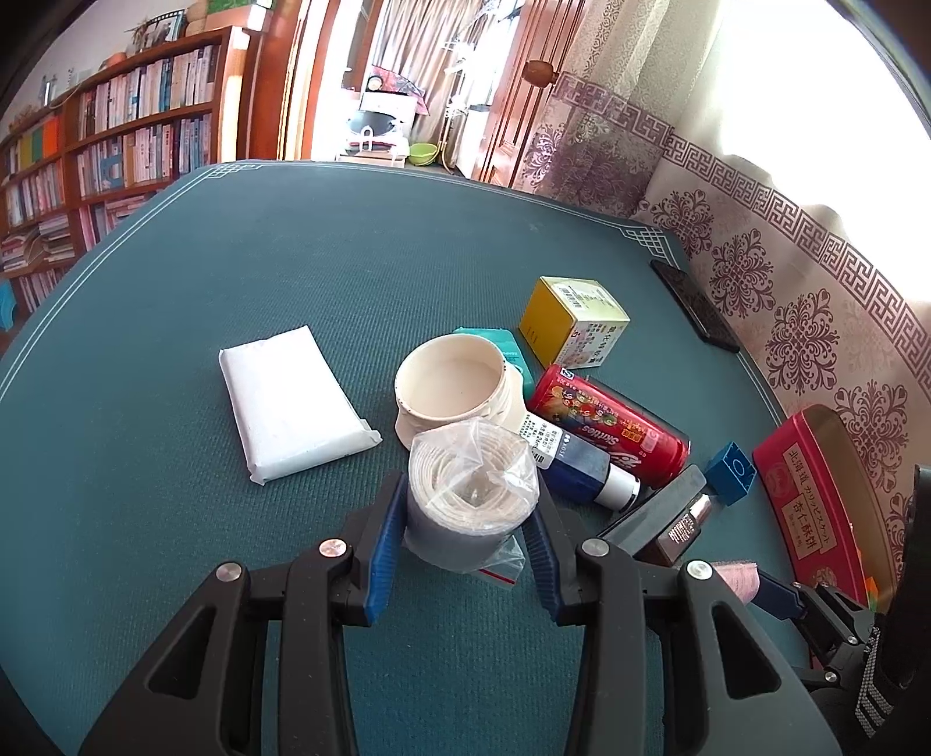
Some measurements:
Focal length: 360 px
Going straight to the plastic-wrapped white roll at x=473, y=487 from the blue brick at x=732, y=473, does the wrist move toward the image's left or right side? Left
If I put my fingers on the left side of the blue brick at x=732, y=473, from the camera's view, are they between the blue brick at x=732, y=473 and the plastic-wrapped white roll? Yes
If the white cap at x=618, y=492 were shoved to the right across the picture, would it head toward the edge or the middle? The edge
